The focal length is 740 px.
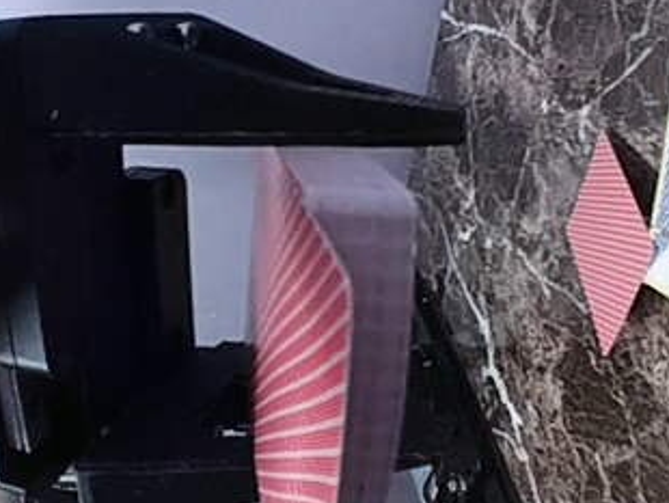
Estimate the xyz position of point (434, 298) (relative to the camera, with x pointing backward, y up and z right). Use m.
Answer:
(-0.559, -0.036, 0.076)

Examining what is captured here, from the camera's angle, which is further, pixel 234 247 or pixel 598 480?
pixel 234 247

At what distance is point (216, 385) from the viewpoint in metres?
0.177

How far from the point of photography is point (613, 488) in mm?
319

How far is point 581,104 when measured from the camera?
0.356 m

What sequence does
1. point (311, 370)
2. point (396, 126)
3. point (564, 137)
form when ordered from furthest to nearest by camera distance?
point (564, 137) > point (396, 126) > point (311, 370)

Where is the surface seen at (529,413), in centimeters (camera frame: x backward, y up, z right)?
(-40.4, -9.2, 11.1)

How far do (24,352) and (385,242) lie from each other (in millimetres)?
84

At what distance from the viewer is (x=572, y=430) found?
1.174 ft

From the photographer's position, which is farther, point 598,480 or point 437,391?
point 437,391

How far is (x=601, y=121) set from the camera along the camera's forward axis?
0.339m

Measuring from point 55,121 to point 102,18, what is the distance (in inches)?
0.83

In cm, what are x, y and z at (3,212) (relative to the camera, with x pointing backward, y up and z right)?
(-13.0, 0.7, -6.2)

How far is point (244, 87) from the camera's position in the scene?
12.4 centimetres

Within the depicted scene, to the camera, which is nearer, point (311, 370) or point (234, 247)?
point (311, 370)

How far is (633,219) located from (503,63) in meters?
0.187

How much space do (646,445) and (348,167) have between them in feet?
0.820

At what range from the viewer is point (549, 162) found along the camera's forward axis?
0.389 metres

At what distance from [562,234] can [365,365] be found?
1.002 feet

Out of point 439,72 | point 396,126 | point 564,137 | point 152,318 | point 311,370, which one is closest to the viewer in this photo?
point 311,370

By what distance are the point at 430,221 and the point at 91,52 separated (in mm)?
464

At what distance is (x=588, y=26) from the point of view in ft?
1.134

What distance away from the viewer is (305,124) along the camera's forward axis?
12.6 cm
